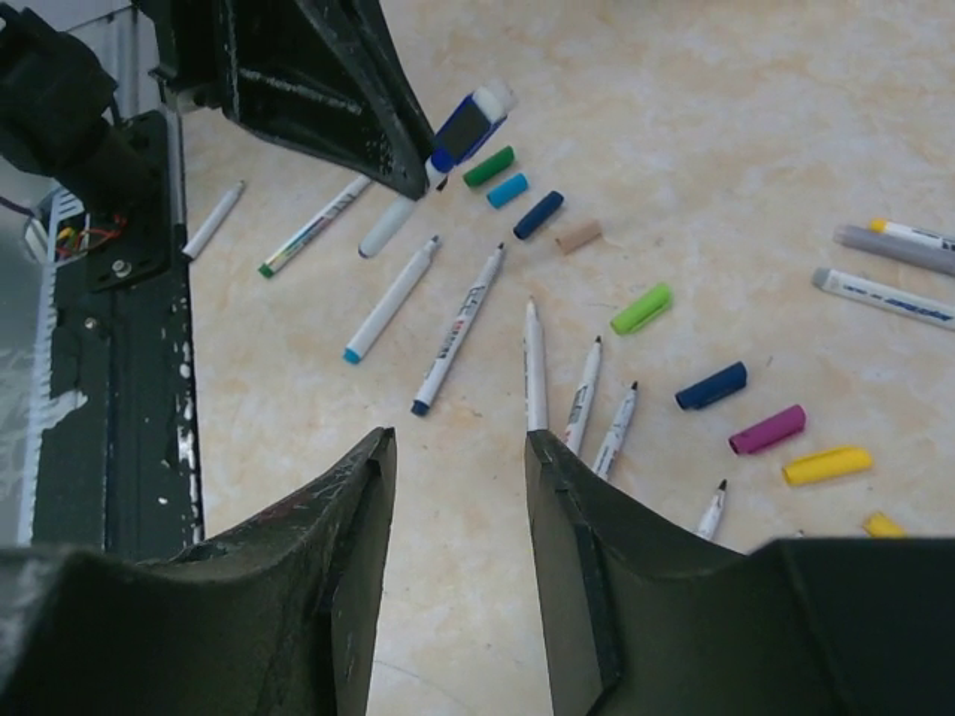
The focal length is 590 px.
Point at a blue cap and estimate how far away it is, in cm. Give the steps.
Pixel: (727, 381)
Opposite edges: (680, 405), (746, 372)
Size in pixels = √((746 − 680)² + (405 − 372)²) = 74 px
True size ≈ 4.2 cm
Depth = focal length × true size / size in pixels = 590 × 4.2 / 74 = 33.5 cm
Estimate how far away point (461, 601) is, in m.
0.317
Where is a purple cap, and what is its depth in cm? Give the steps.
Pixel: (784, 424)
Opposite edges: (734, 449), (805, 414)
Size in pixels = √((805 − 734)² + (449 − 414)²) = 79 px
True size ≈ 4.2 cm
Depth = focal length × true size / size in pixels = 590 × 4.2 / 79 = 31.4 cm
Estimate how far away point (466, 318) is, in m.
0.384
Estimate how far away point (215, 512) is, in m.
0.370
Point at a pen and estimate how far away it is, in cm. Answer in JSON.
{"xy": [429, 388], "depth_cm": 36.7}
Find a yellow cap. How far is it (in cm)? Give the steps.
Pixel: (824, 466)
Opposite edges: (784, 476), (869, 454)
Size in pixels = √((869 − 784)² + (476 − 454)²) = 88 px
True size ≈ 4.4 cm
Depth = focal length × true size / size in pixels = 590 × 4.4 / 88 = 29.5 cm
